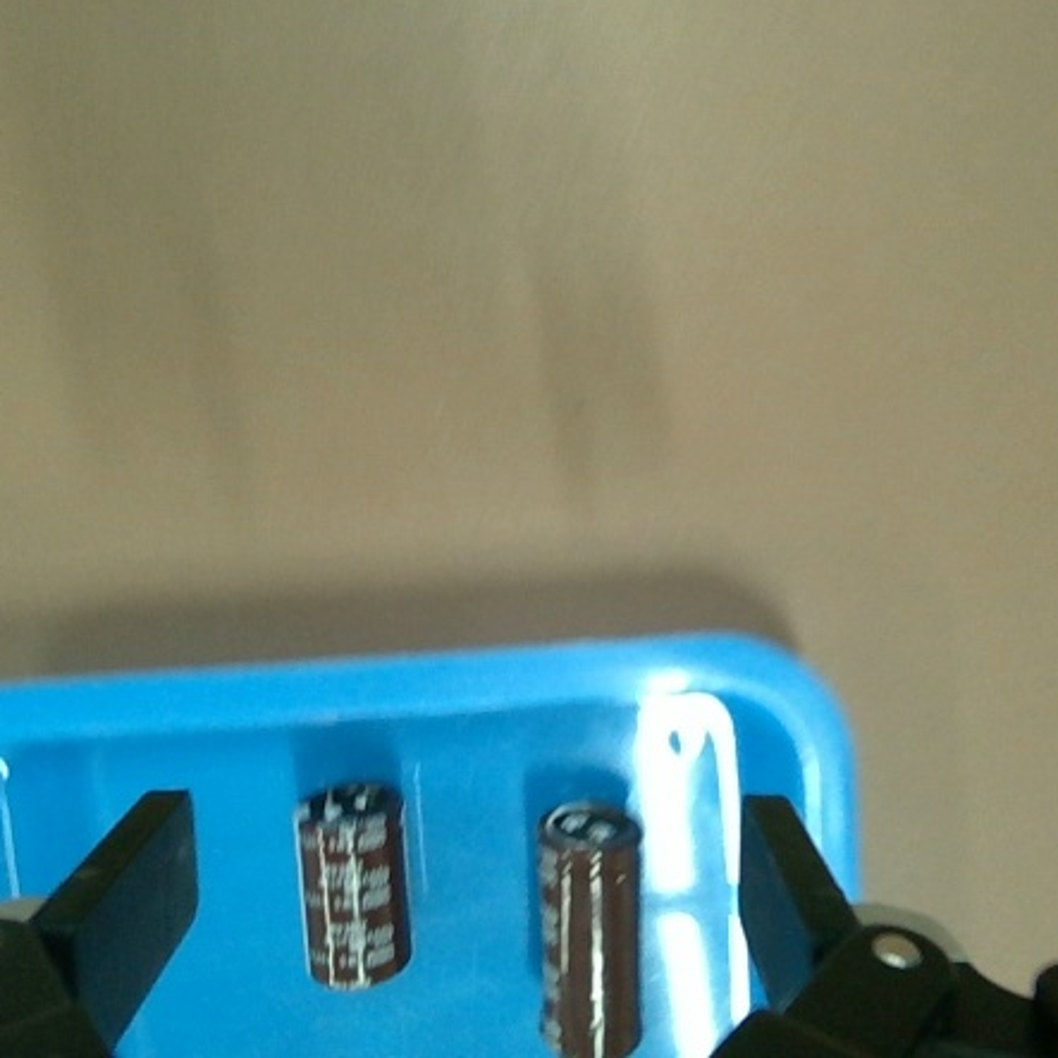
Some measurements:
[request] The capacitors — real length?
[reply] Approximately 52 mm.
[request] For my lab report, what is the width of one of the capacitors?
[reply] 28 mm
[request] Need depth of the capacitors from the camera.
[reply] 238 mm or so.
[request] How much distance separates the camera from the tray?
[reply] 233 mm or so.
